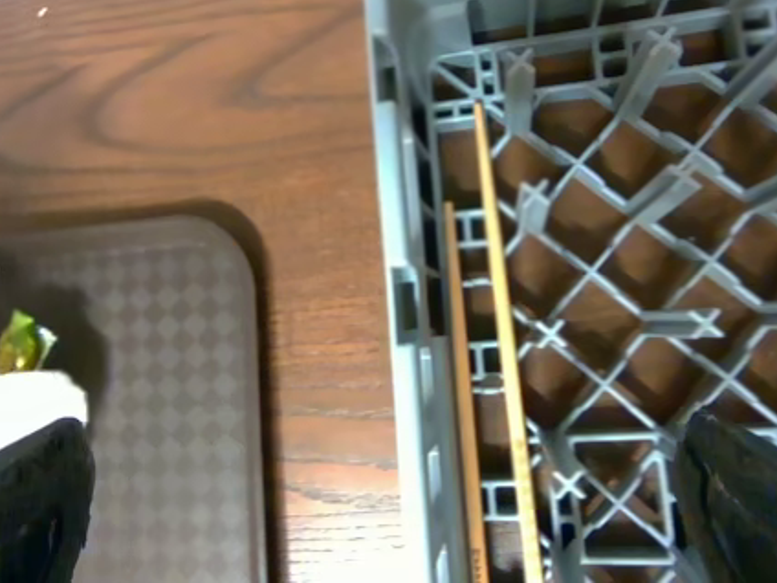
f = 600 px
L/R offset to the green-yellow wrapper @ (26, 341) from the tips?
8.3 in left.
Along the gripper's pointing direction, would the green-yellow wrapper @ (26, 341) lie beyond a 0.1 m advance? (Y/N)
Y.
